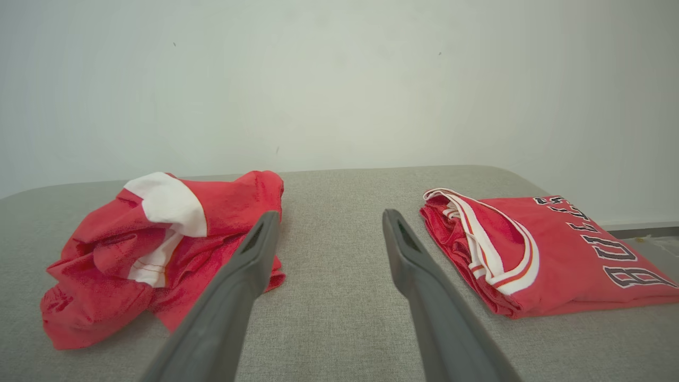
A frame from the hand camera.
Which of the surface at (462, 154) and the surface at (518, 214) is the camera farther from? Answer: surface at (462, 154)
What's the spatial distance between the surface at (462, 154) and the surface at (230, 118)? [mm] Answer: 572
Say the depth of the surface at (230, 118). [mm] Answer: 605
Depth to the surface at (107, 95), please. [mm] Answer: 578
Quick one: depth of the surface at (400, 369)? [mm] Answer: 180
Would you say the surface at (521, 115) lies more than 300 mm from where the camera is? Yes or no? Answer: yes
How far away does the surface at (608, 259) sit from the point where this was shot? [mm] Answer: 233
